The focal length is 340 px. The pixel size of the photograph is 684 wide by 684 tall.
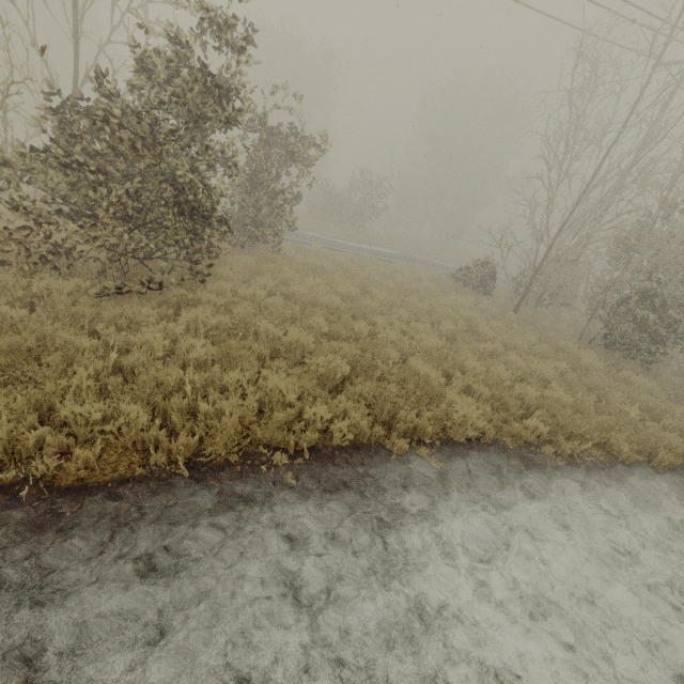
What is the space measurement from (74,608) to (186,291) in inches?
240

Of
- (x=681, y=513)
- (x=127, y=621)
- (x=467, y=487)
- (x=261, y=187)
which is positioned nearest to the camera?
(x=127, y=621)

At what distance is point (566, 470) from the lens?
6.02 metres

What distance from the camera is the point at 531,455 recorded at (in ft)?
20.1

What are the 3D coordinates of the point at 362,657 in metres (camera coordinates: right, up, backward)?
(0.18, -2.72, -2.94)

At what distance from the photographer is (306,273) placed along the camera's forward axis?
11602 millimetres

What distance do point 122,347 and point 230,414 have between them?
2156 millimetres

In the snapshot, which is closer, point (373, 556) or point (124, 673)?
point (124, 673)

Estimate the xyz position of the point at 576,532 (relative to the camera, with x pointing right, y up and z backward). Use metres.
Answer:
(3.33, -2.70, -4.85)

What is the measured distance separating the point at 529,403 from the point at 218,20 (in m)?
9.05

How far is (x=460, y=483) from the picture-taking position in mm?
5039

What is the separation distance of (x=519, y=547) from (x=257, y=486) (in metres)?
3.44

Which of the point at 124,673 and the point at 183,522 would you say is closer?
the point at 124,673

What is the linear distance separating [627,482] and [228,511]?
274 inches

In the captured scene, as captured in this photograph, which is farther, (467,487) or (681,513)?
(681,513)

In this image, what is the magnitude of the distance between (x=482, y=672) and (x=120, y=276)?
9063 mm

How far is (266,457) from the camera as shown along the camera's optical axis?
4438 mm

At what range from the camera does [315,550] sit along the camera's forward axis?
3619 millimetres

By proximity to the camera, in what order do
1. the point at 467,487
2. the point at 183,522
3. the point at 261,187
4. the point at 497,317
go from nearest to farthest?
the point at 183,522 → the point at 467,487 → the point at 261,187 → the point at 497,317

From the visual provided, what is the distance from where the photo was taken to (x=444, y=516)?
4.47 m

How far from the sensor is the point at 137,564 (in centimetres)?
304

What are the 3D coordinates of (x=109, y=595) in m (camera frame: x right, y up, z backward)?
(-1.91, -2.08, -2.81)
